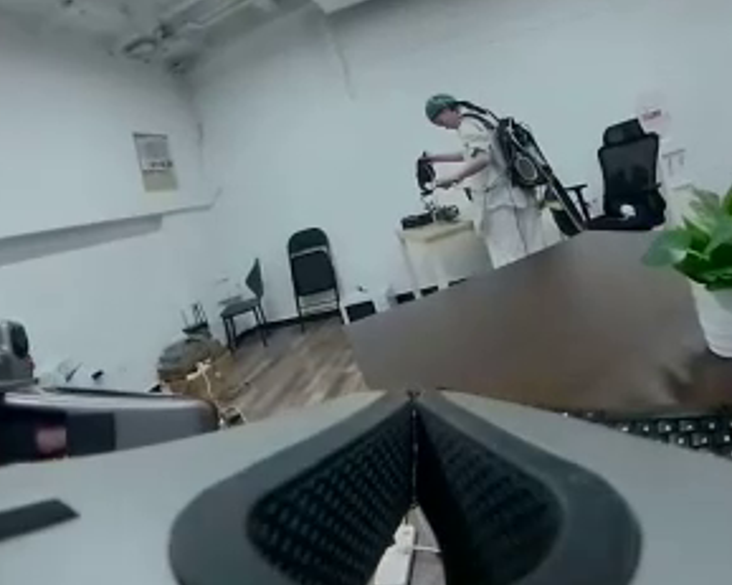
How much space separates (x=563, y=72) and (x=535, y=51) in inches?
12.32

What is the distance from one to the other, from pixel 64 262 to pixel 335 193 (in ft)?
7.646

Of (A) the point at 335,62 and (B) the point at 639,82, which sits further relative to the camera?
(A) the point at 335,62

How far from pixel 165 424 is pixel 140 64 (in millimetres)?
4224

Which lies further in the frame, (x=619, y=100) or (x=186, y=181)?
(x=186, y=181)

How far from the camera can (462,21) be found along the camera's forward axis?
9.195ft

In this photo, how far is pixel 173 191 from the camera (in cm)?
344.2

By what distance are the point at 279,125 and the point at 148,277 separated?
1.876 m

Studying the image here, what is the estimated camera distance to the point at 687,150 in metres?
2.504

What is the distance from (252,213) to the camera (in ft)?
12.707

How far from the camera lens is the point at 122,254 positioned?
2944 mm

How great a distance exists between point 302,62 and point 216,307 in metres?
2.610

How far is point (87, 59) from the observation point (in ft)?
8.253

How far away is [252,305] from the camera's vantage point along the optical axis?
12.001 ft

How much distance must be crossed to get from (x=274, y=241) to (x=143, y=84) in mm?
2029

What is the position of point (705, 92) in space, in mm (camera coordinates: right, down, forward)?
(3013, -1654, 2291)

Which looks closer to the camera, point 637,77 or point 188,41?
point 637,77

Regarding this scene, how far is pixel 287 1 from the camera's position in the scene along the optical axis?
3.170 m

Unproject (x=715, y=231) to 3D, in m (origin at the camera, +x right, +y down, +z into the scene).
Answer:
(0.345, -0.044, 0.286)

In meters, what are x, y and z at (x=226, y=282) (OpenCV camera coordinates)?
(-1.492, -0.078, 4.083)

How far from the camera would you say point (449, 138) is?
314.4cm
